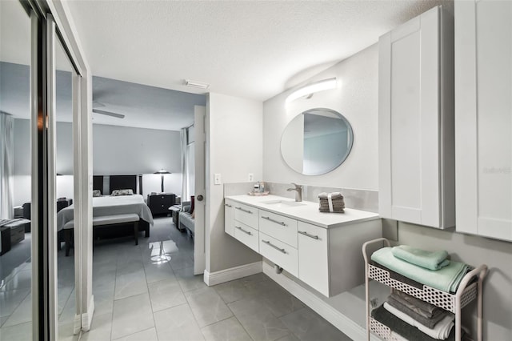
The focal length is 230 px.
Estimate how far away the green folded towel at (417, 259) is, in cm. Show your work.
Opposite edges: (392, 253), (449, 261)
Real size ≈ 30.3 cm
Apparent size = √((449 - 392)² + (261 - 253)²) = 58 px
Depth = focal length × real size / apparent size = 230 × 30.3 / 58 = 120.2 cm
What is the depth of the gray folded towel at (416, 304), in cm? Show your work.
Opposite edges: (390, 294), (435, 314)
Real size ≈ 26.0 cm
Apparent size = √((435 - 390)² + (314 - 294)²) = 49 px
Depth = focal length × real size / apparent size = 230 × 26.0 / 49 = 122.0 cm
